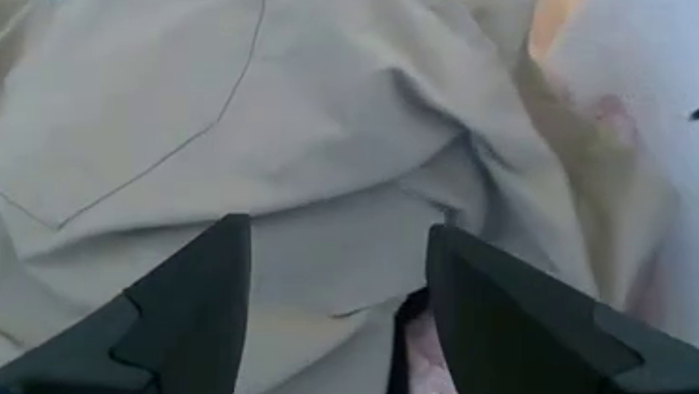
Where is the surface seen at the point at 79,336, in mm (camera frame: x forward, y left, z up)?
(63, 29, -15)

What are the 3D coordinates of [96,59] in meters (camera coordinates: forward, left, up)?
(0.261, 0.114, 0.062)

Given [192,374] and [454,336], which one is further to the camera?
[454,336]

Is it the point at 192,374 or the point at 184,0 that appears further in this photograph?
the point at 184,0

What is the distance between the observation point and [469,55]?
0.21m

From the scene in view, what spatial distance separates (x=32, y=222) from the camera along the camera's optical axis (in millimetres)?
213

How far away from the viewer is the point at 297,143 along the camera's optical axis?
0.20 meters

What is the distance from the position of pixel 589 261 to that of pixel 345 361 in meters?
0.10

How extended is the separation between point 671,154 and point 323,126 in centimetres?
17.7

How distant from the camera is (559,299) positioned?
0.258 feet

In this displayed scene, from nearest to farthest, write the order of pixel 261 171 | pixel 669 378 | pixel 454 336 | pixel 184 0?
1. pixel 669 378
2. pixel 454 336
3. pixel 261 171
4. pixel 184 0

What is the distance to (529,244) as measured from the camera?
219 mm

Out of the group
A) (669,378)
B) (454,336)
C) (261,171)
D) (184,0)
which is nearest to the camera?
(669,378)

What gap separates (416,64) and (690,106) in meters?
0.15

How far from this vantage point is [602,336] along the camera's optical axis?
70 mm

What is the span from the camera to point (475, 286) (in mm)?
89

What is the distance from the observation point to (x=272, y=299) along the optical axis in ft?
0.69

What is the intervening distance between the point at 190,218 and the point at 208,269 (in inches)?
4.89

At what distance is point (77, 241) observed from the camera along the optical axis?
0.679 ft

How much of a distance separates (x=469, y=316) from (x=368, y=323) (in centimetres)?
13.3

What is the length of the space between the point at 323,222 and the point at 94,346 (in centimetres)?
14.6

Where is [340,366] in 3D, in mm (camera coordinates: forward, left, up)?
(225, 4, -61)
